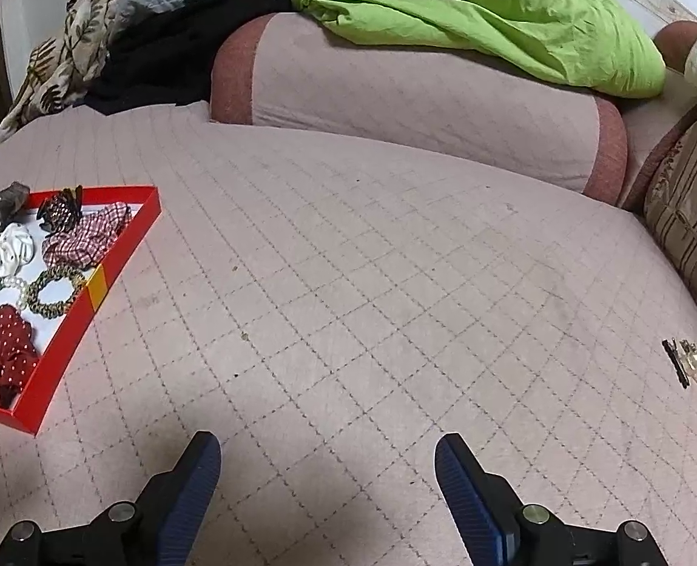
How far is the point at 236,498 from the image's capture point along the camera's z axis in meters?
0.17

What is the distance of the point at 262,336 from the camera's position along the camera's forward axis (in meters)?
0.25

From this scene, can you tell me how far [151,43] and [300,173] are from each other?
1.711 feet

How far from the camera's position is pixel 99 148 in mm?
476

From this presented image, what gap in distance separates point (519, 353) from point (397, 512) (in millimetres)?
168

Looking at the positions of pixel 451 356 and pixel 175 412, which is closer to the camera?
pixel 175 412

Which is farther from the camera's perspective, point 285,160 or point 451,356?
point 285,160

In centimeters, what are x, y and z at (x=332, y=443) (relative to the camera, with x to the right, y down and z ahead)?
(-0.9, 9.2, 20.0)

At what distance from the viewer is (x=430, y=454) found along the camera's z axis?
0.668ft

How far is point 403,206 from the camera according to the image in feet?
1.35

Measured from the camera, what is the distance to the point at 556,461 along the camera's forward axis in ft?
0.67

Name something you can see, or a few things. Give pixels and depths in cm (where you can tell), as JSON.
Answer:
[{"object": "green cloth", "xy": [486, 11]}, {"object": "small hair clip", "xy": [688, 363]}, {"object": "red tray", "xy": [57, 358], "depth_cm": 19.0}, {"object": "pink bolster", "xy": [418, 97], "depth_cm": 56.0}]

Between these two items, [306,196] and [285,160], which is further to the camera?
[285,160]

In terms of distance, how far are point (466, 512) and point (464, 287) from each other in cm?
26.6

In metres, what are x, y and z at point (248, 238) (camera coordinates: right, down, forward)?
(-0.092, -0.042, 0.335)

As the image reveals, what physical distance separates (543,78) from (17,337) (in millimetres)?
786

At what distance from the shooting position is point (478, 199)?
46.2 centimetres

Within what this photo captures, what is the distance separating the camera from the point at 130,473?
161 mm
